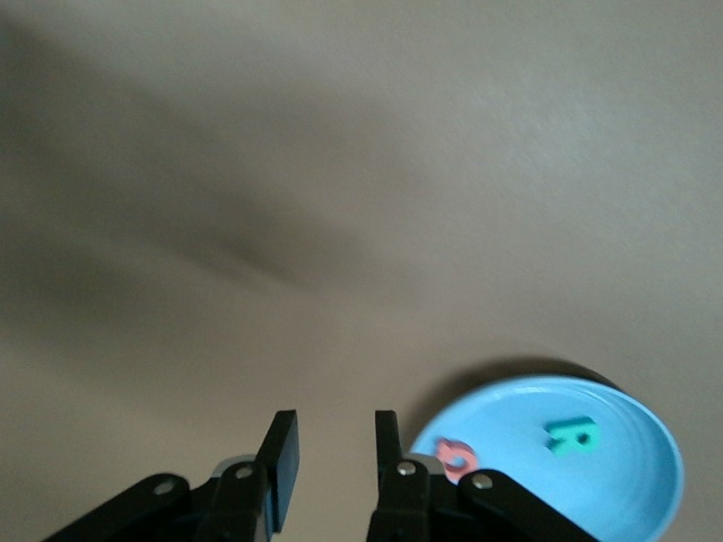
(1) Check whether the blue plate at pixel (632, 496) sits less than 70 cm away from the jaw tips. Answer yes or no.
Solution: yes
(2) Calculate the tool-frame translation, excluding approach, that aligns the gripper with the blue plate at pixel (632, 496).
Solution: 21.8 cm to the right, 13.0 cm down
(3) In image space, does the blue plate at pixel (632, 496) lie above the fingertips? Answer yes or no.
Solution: no
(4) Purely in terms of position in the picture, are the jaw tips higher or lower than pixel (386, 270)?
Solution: lower
